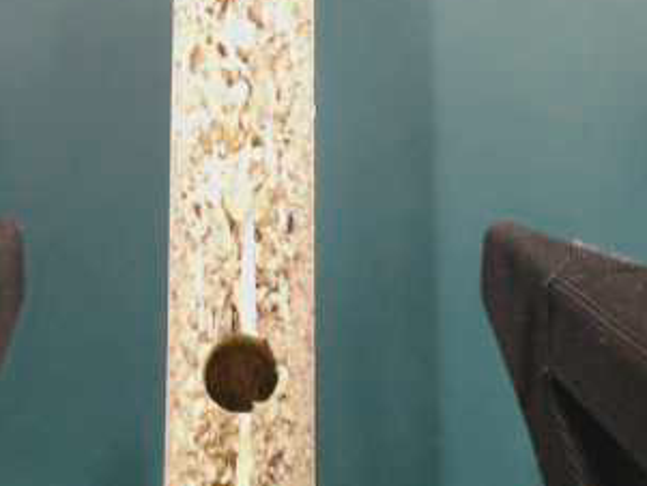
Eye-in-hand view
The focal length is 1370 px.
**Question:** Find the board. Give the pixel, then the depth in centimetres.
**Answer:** (243, 16), 15.1cm

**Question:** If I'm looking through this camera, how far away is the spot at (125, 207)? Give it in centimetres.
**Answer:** About 19.6cm.

